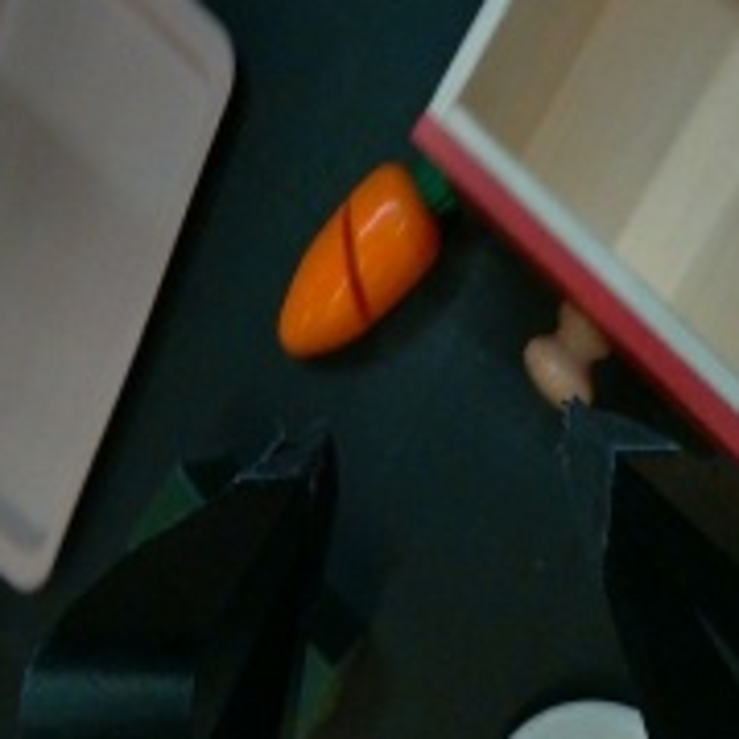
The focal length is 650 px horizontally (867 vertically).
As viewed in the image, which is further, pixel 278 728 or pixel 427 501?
pixel 427 501

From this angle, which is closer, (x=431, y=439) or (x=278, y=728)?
(x=278, y=728)

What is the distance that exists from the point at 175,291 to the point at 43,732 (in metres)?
0.24

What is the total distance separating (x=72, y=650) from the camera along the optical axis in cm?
7.6

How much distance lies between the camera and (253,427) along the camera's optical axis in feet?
0.93

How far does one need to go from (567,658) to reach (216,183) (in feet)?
0.68

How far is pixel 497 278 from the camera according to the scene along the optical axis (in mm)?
247

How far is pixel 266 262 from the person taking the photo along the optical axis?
0.28 m

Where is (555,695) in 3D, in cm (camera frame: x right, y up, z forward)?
(6.8, -9.0, 23.3)

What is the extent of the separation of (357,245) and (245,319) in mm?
68

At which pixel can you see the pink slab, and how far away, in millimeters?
(59, 233), 323 millimeters

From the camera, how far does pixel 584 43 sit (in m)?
0.24

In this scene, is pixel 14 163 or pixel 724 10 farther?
pixel 14 163

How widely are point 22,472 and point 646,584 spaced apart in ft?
1.00

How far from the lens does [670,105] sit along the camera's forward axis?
0.23m

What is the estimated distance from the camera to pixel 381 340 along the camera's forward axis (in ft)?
0.86

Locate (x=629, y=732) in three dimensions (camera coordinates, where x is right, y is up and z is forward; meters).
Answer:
(0.091, -0.096, 0.220)

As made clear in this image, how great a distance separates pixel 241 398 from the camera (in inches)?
11.24
